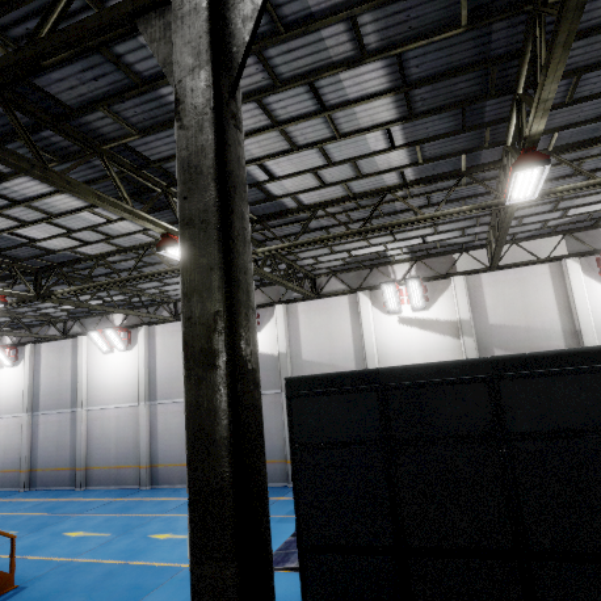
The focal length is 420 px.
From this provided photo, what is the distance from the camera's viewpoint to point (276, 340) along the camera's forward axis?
19.7 meters

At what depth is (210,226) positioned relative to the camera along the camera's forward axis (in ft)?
10.5

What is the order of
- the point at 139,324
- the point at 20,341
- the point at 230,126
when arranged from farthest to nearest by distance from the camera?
the point at 20,341, the point at 139,324, the point at 230,126

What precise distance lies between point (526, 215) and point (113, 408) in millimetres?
21230

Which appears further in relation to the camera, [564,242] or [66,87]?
[564,242]

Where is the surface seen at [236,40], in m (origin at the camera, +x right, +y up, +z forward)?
(-0.54, 2.24, 3.60)

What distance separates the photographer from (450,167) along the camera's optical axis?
10090mm

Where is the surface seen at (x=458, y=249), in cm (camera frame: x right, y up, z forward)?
(661, 212, 1725)

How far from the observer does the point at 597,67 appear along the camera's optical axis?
6832 mm

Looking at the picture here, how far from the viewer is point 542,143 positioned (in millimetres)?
9312

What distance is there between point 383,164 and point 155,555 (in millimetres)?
12266

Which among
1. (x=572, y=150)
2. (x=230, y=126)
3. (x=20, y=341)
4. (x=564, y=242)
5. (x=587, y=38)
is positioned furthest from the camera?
(x=20, y=341)

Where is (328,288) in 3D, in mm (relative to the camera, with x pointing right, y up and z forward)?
(1306, 580, 19146)

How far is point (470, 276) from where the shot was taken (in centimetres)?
1694

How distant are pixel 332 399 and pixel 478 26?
668cm

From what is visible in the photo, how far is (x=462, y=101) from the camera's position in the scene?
24.9 ft

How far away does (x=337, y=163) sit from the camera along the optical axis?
9.36 m

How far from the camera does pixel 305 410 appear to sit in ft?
28.1

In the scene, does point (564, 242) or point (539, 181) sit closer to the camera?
point (539, 181)

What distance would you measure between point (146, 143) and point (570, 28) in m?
7.00

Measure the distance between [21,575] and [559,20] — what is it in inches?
654

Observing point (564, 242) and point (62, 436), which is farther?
point (62, 436)

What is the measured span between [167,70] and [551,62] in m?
4.59
